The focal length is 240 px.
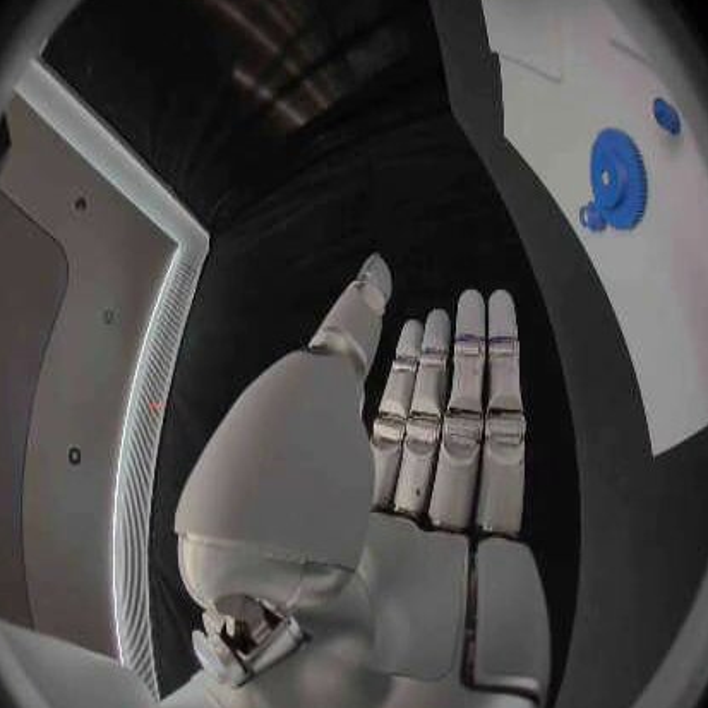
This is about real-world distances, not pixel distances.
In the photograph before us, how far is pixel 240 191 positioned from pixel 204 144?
1.176 ft

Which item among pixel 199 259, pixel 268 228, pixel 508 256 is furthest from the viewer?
pixel 199 259

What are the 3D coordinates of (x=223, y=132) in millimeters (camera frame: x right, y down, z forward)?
(-736, -1053, 1011)

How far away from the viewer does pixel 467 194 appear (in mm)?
661

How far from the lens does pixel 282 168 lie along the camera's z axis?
1168 mm

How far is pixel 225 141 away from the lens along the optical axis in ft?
3.465

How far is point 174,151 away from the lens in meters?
1.036

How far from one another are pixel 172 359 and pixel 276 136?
1403mm

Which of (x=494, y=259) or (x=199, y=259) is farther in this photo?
(x=199, y=259)

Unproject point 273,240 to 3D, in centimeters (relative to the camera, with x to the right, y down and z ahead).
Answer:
(-40.9, -47.2, 111.4)

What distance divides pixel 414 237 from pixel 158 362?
5.812 ft

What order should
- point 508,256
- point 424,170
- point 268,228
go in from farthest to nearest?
point 268,228
point 424,170
point 508,256

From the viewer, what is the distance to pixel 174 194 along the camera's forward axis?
4.867ft

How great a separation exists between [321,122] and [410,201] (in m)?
0.622

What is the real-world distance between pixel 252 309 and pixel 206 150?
995 mm

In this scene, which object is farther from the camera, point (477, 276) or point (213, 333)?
point (213, 333)

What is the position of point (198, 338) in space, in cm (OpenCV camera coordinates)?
(-100.7, -9.7, 131.0)

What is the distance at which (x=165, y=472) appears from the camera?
1.192 m

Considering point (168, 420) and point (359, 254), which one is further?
point (168, 420)

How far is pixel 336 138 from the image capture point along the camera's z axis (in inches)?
38.76

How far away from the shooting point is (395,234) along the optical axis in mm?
758

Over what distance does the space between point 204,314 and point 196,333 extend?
4.83 inches

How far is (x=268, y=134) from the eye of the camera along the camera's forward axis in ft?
3.324
